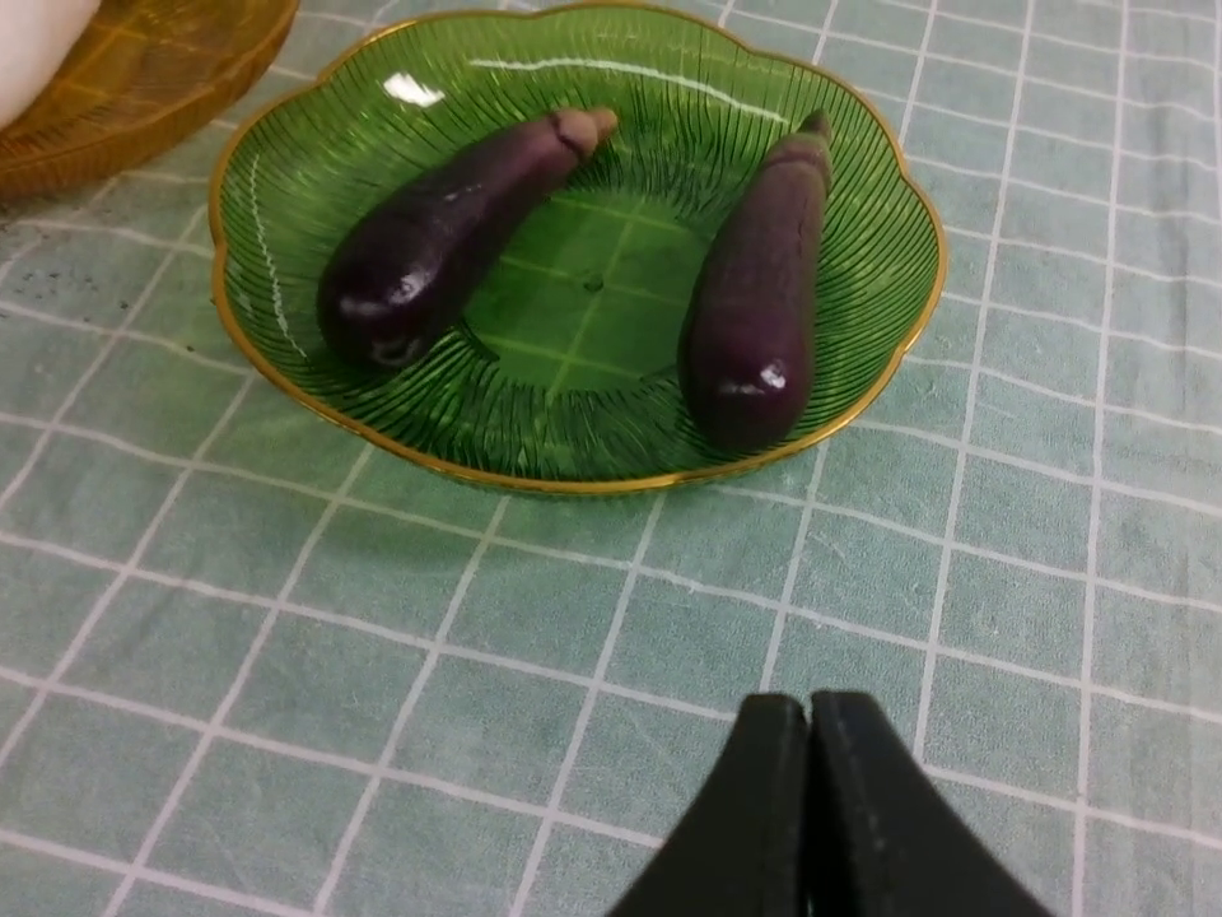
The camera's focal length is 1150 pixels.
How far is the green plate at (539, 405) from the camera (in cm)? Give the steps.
Physical span ~ 24.5 cm
Opposite edges: (214, 275), (938, 223)
Apparent span = sqrt((938 - 214)**2 + (275 - 223)**2) = 726 px
Depth = focal length * physical span / apparent span = 1150 * 24.5 / 726 = 38.8 cm
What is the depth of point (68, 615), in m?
0.329
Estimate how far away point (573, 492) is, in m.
0.329
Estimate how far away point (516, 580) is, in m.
0.352
